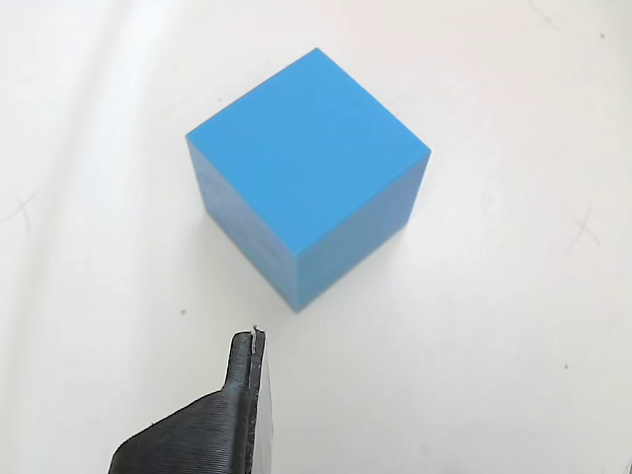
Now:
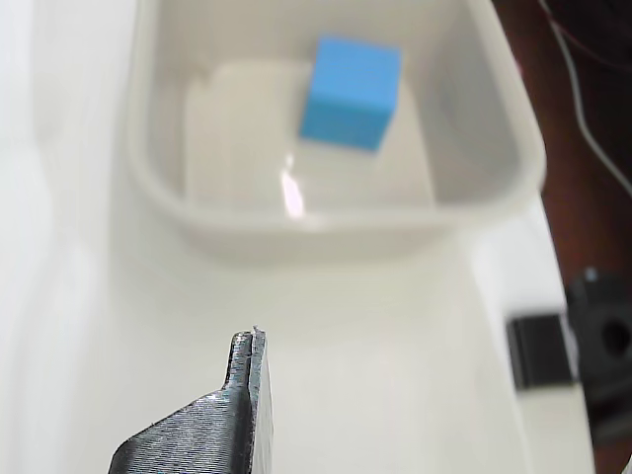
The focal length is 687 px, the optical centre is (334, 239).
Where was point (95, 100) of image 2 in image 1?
out of view
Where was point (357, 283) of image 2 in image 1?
out of view
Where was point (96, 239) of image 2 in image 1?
out of view
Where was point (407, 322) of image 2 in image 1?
out of view
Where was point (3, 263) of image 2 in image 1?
out of view
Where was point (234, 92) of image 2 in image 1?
out of view
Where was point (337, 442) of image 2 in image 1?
out of view
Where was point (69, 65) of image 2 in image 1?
out of view
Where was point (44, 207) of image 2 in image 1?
out of view
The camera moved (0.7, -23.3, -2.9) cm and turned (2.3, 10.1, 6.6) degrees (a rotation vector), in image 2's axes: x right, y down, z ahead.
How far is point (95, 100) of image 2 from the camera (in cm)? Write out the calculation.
Match in image 1: out of view, so can't triangulate
Depth ≈ 40.7 cm
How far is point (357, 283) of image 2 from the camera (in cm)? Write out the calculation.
Match in image 1: out of view, so can't triangulate
Depth ≈ 38.4 cm
